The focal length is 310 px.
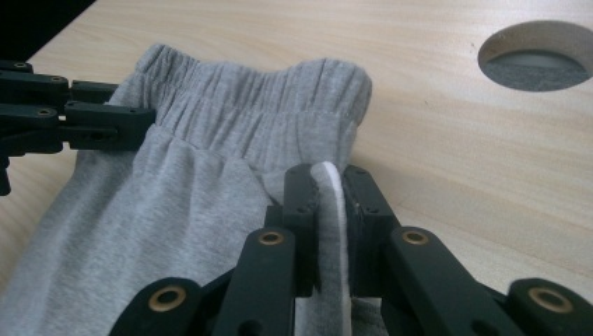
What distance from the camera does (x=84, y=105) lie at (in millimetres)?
147

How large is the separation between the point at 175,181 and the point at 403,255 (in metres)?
0.127

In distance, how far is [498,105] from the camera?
0.143 m

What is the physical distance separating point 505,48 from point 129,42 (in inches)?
13.55

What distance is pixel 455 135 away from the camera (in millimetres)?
142

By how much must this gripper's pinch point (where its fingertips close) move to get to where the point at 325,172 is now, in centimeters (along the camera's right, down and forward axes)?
(0.0, -0.5, -1.8)

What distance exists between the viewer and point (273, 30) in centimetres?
24.3

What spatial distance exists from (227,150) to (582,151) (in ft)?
0.520

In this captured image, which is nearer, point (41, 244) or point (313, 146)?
point (313, 146)

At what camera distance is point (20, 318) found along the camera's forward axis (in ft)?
0.519

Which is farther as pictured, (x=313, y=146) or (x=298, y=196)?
(x=313, y=146)

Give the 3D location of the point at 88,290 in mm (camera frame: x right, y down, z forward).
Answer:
(-96, 57, 140)

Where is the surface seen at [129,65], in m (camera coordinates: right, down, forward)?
(-0.165, -0.102, 0.299)

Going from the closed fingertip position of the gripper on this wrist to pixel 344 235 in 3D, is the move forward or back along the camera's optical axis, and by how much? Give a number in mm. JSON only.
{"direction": "back", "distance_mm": 29}

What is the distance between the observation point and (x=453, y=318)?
4.7 cm

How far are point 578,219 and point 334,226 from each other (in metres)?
0.094

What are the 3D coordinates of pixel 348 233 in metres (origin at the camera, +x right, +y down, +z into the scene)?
(0.014, 0.018, 0.083)

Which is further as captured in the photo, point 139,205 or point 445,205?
point 139,205

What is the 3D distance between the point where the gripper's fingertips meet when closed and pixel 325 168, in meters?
0.018

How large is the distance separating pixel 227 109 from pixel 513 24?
165mm

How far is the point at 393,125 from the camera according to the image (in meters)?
0.157

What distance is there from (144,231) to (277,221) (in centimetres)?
9.0

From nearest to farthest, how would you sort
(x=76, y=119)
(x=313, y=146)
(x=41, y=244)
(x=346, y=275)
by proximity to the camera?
(x=346, y=275) < (x=313, y=146) < (x=76, y=119) < (x=41, y=244)

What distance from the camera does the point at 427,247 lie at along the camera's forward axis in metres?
0.066

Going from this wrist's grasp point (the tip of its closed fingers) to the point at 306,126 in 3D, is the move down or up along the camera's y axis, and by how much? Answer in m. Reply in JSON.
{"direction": "up", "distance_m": 0.023}

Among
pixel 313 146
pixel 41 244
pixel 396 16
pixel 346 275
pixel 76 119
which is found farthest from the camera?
pixel 396 16

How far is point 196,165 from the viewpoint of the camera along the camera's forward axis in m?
0.164
